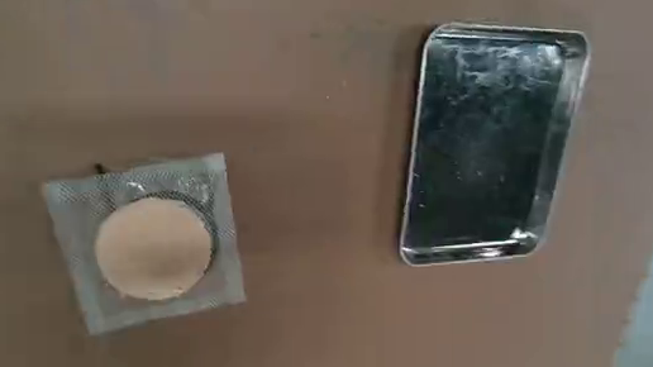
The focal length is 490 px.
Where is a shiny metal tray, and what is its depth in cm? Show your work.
Pixel: (499, 86)
Edge pixels: (480, 259), (508, 28)
Size in the image = √((508 - 480)² + (259 - 28)²) = 233 px
Actual size ≈ 26.6 cm
Distance = focal length × actual size / size in the image = 490 × 26.6 / 233 = 55.9 cm
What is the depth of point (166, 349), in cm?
54.4
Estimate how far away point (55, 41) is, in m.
0.408
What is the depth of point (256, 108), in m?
0.474
